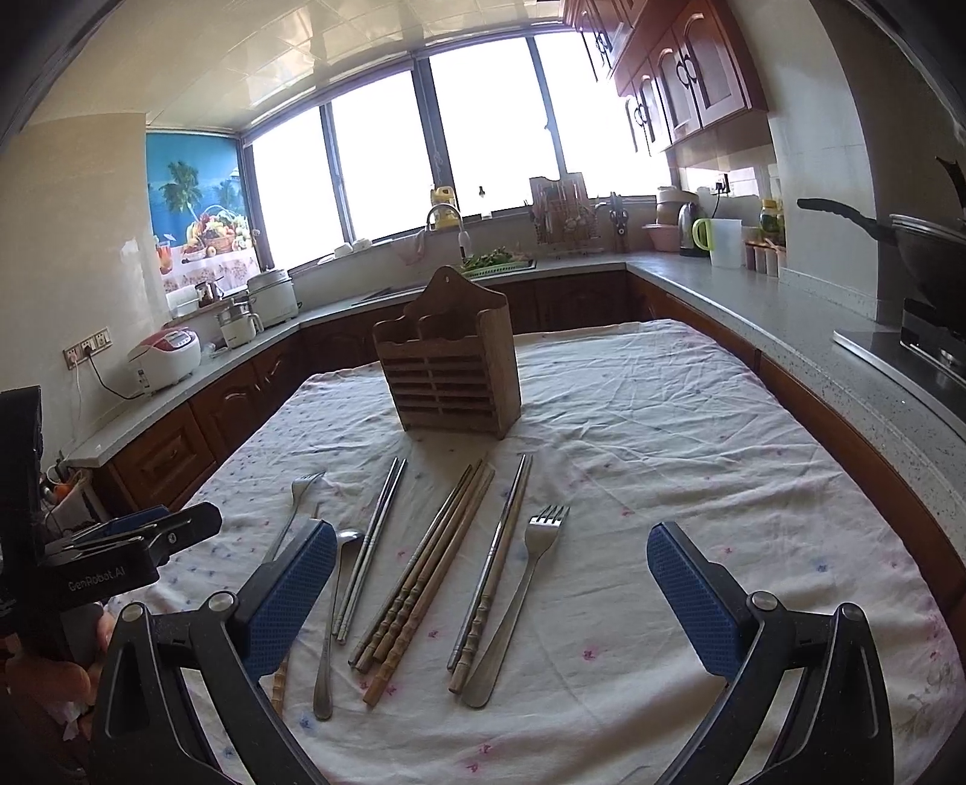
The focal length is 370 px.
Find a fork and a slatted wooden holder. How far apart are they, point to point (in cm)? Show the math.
Fork: pixel (541, 532), depth ≈ 25.4 cm
Slatted wooden holder: pixel (447, 358), depth ≈ 38.5 cm
Offset in the image plane ≈ 16.4 cm
Depth offset = 38.5 − 25.4 = 13.1 cm
Total distance = √(offset in the image plane² + depth offset²) = √(16.4² + 13.1²) = 21.0 cm
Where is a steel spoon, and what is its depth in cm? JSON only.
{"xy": [347, 535], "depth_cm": 29.9}
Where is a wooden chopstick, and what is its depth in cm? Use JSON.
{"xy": [387, 669], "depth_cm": 17.8}
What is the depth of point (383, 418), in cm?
50.7
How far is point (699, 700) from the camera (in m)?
0.125
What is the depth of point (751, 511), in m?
0.229
